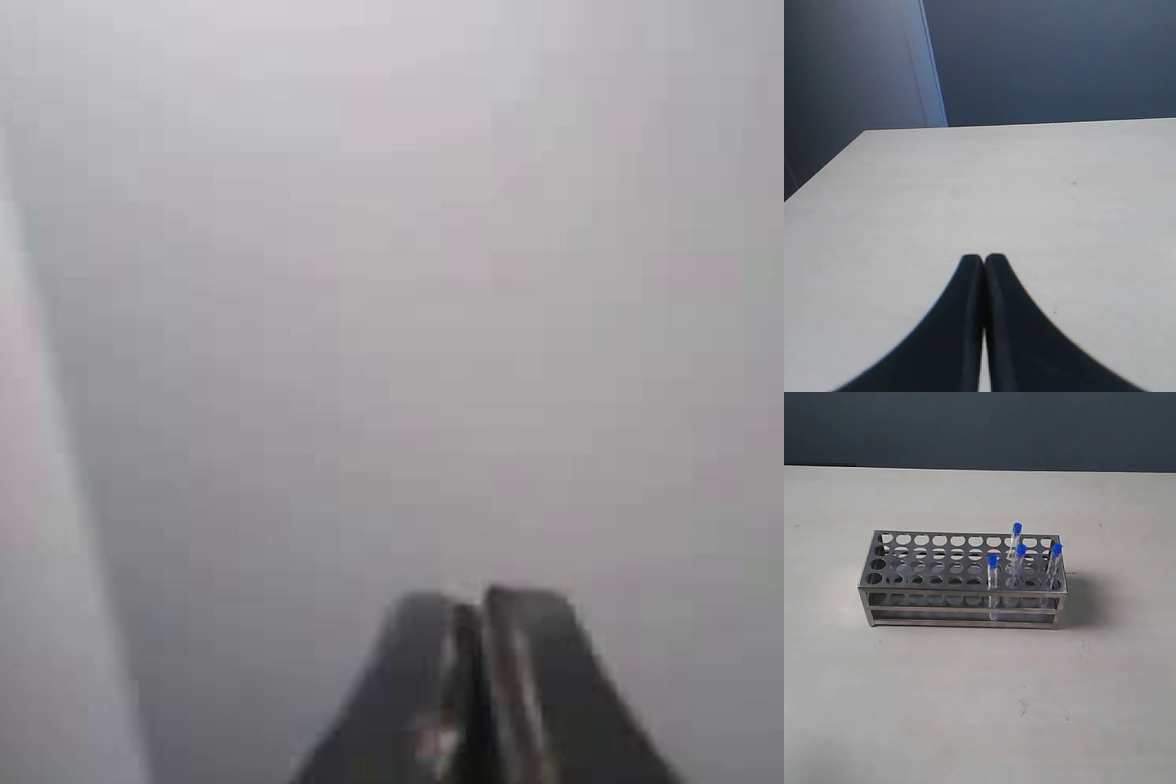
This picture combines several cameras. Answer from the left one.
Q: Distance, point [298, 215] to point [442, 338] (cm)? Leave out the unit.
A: 13
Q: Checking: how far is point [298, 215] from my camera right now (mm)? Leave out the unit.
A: 1027
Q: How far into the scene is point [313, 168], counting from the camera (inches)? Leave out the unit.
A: 40
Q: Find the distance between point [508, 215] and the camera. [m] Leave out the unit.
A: 0.94
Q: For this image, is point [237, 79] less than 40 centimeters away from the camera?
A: nope
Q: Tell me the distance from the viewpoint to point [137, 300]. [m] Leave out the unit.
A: 1.13
